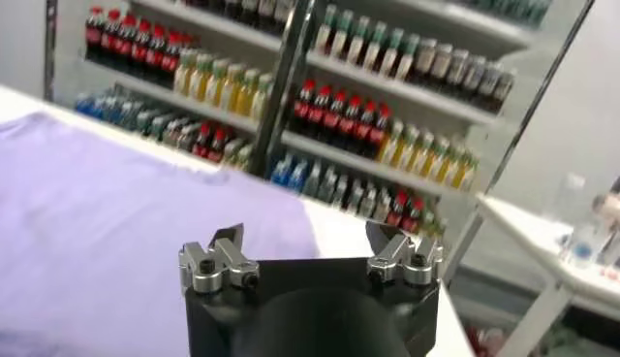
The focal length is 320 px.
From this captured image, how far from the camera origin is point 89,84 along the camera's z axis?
158.5 centimetres

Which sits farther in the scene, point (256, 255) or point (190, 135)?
point (190, 135)

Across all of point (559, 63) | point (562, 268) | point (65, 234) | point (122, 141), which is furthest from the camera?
point (559, 63)

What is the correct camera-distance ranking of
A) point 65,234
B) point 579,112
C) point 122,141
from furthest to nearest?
point 579,112 → point 122,141 → point 65,234

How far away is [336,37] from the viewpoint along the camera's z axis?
4.167 ft

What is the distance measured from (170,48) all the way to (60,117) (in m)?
1.02

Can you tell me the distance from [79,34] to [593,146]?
270.9cm

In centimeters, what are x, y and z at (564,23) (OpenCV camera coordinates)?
(94.4, -59.5, 119.9)

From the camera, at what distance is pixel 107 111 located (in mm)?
1296

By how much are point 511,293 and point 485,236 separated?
36.3cm

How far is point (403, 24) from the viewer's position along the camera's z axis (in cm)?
132.3

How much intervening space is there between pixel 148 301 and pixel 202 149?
1.15 m

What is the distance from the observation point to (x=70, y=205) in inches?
13.58

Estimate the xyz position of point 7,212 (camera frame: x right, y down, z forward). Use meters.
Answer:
(-0.299, 0.030, 0.312)

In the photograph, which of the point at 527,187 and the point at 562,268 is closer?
the point at 562,268

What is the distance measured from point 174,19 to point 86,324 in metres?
1.53

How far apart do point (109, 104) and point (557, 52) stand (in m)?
1.78

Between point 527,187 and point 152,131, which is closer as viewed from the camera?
point 152,131

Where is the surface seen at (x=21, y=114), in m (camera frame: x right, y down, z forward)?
(-0.436, -0.101, 0.477)

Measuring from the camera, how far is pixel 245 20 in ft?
4.53

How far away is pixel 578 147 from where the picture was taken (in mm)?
1792

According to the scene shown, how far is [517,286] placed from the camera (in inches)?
73.17

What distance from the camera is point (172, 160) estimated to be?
1.587ft
